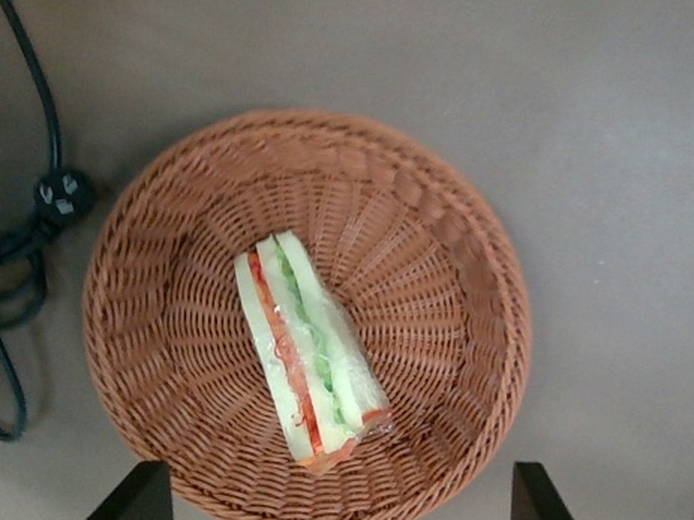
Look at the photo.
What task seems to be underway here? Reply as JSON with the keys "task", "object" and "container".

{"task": "picking up the object from the container or having just placed it there", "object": "wrapped sandwich", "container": "round wicker basket"}

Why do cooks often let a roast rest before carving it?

Resting helps the meat hold on to its juices, so less runs out when it's cut.

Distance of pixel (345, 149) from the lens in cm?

36.2 cm

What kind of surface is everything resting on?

Everything is on a plain, smooth grey surface.

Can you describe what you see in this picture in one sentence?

A plastic-wrapped sandwich with red and green fillings lies in a round reddish-brown wicker basket, with a dark cable and plug off to the left and my two dark gripper fingers at the bottom edge.

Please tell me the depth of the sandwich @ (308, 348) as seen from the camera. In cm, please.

34.1 cm

